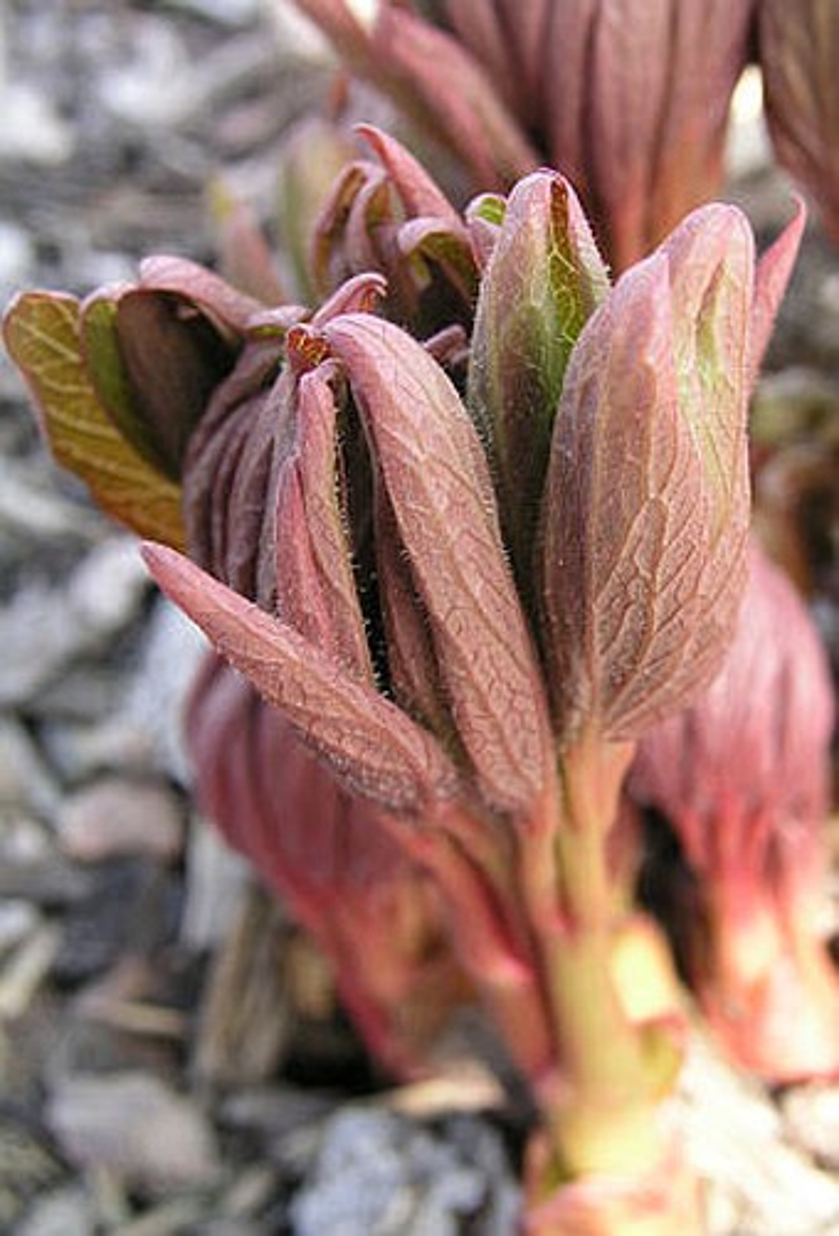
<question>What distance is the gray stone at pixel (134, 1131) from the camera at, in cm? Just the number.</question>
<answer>30.3</answer>
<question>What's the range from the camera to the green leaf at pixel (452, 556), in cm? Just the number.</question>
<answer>20.2</answer>
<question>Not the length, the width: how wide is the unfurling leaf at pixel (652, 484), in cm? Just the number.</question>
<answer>1.5</answer>
